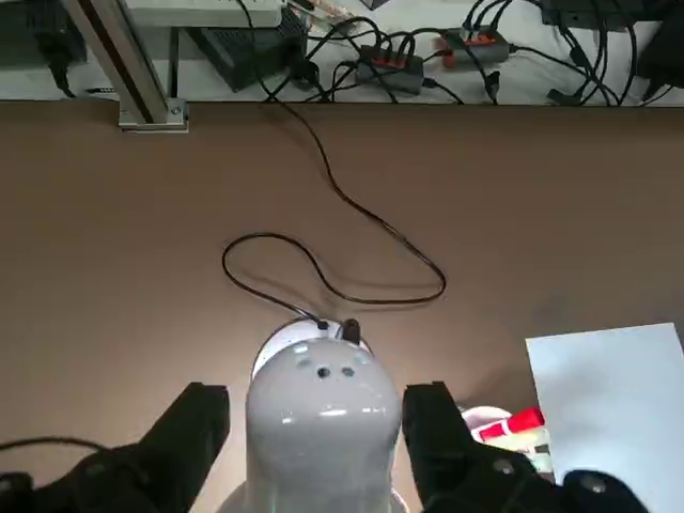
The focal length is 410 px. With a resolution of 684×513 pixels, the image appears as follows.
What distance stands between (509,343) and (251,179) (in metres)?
0.381

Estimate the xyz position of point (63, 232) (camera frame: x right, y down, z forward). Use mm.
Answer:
(-328, -33, 477)

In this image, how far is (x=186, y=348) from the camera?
45.8cm

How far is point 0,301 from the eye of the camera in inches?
17.63

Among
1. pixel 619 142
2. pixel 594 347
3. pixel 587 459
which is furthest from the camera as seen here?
pixel 619 142

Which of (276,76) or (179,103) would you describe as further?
(276,76)

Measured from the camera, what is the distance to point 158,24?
48.8cm

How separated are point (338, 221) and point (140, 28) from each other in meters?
0.392

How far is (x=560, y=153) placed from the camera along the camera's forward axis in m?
0.596

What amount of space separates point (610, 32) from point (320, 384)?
825mm

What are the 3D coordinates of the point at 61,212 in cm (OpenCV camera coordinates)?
(-33.5, -5.8, 48.3)

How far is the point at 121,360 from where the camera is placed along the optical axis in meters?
0.446

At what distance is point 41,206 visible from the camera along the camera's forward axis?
0.482 m

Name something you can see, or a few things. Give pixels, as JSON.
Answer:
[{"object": "black cord", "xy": [320, 270]}]

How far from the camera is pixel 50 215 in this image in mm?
481

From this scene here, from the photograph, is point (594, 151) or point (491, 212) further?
point (594, 151)

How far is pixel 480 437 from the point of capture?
1.318ft

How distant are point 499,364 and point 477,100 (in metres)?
0.378
